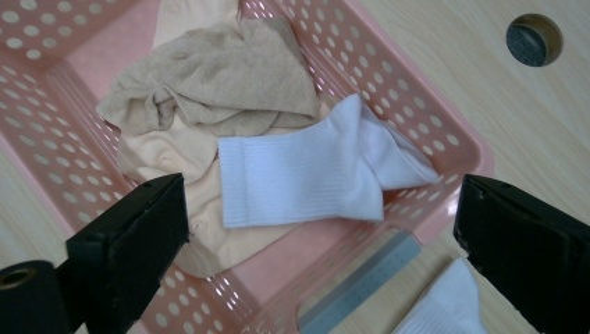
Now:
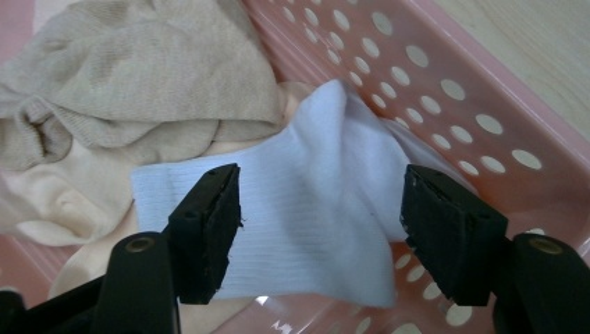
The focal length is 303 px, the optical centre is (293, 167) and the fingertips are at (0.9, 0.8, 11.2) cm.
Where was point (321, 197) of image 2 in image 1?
[344, 160]
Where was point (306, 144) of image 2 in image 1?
[338, 129]
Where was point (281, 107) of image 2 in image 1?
[317, 108]
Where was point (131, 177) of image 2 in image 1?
[218, 143]
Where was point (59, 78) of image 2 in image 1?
[181, 76]
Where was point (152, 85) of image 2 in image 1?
[242, 86]
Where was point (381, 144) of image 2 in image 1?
[380, 133]
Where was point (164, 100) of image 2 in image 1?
[250, 96]
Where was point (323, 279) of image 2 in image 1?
[342, 206]
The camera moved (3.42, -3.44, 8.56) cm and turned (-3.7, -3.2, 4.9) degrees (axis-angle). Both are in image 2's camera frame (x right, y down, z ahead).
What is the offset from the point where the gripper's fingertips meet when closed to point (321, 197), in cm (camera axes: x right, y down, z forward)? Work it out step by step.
In image 1: (344, 160)
Lens distortion: small
With the camera's turn undone = (344, 160) rotated by (3.7, 3.2, -4.9) degrees = (360, 135)
Parallax in y = 135 - 197 = -62 px
Pixels from centre = 135 - 167 = -32 px
Depth = (focal length * move down - pixels from centre * move ahead) / parallax = (303 * (-3.44) - (-32) * 8.56) / (-62) = (-1042.32 - (-273.92)) / (-62) = -768.4 / (-62) = 12.4 cm
Right of the camera = (x - centre x) * depth / focal length = (321 - 293) * 12.4 / 303 = 1.1 cm
Down from the camera = (y - centre y) * depth / focal length = (197 - 167) * 12.4 / 303 = 1.2 cm
From the fingertips = (right, down, depth) - fingertips = (1.1, 1.2, 12.4) - (0.9, 0.8, 11.2) = (0.2, 0.4, 1.2) cm
Between the fingers? maybe
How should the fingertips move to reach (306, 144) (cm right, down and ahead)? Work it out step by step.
In image 1: (338, 129)
Lens distortion: small
With the camera's turn undone = (338, 129) rotated by (3.7, 3.2, -4.9) degrees = (352, 104)
Parallax in x = 352 - 306 = 46 px
Pixels from centre = 352 - 293 = 59 px
Depth = (focal length * move right - pixels from centre * move ahead) / parallax = (303 * 3.42 - 59 * 8.56) / 46 = (1036.26 - 505.04) / 46 = 531.22 / 46 = 11.5 cm
Right of the camera = (x - centre x) * depth / focal length = (306 - 293) * 11.5 / 303 = 0.5 cm
Down from the camera = (y - centre y) * depth / focal length = (144 - 167) * 11.5 / 303 = -0.9 cm
From the fingertips = (right, down, depth) - fingertips = (0.5, -0.9, 11.5) - (0.9, 0.8, 11.2) = (-0.4, -1.7, 0.3) cm
Between the fingers? maybe
